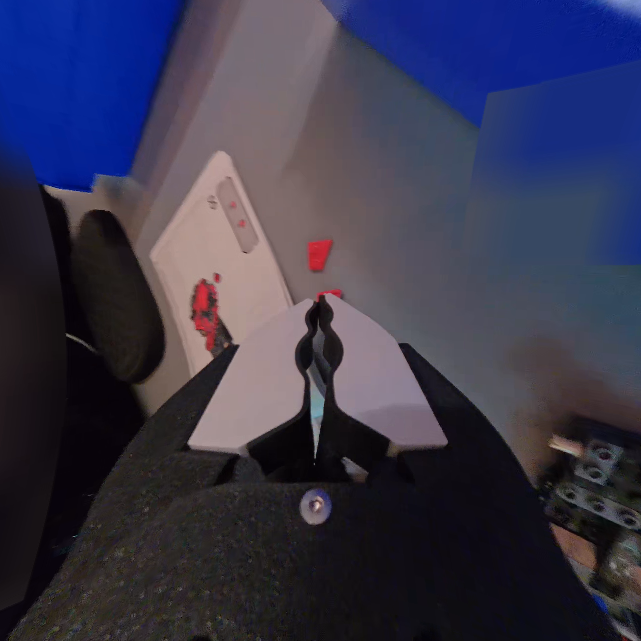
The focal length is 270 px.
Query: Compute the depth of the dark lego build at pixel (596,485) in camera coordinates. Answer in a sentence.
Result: The z-distance from the camera to the dark lego build at pixel (596,485) is 9.9cm.
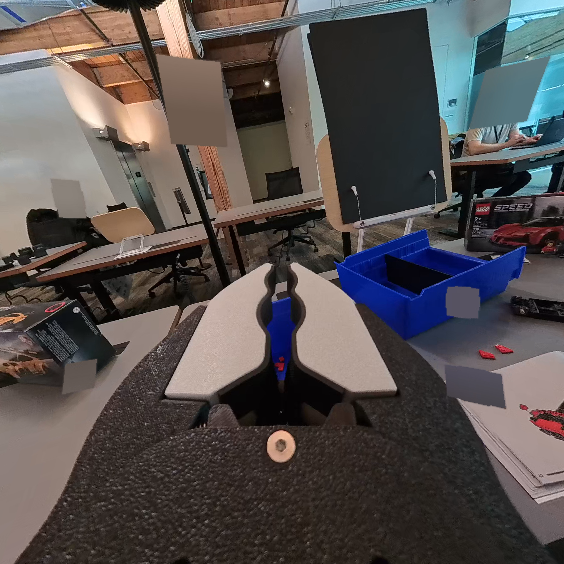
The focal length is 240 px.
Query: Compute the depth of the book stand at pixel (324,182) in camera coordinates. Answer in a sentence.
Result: The z-distance from the camera to the book stand at pixel (324,182) is 57.6cm.
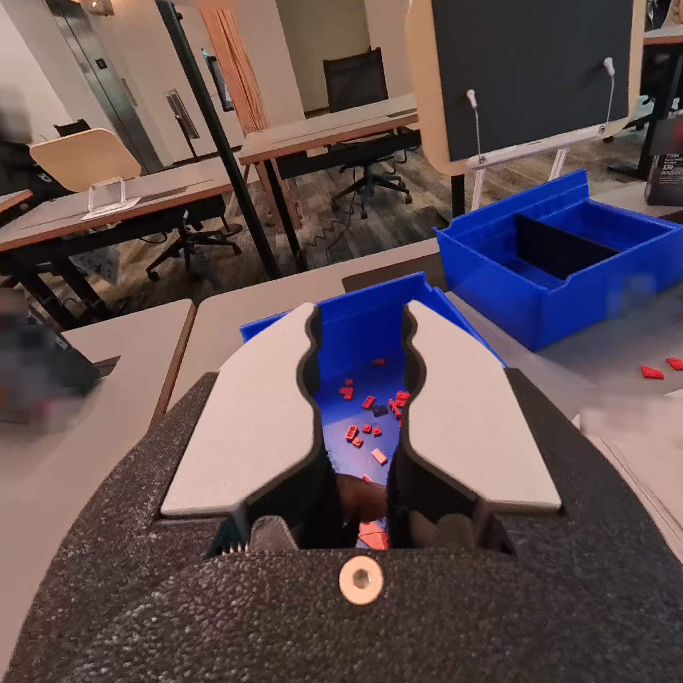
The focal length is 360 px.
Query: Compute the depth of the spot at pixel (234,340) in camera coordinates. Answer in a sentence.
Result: The z-distance from the camera to the spot at pixel (234,340) is 57.8cm.
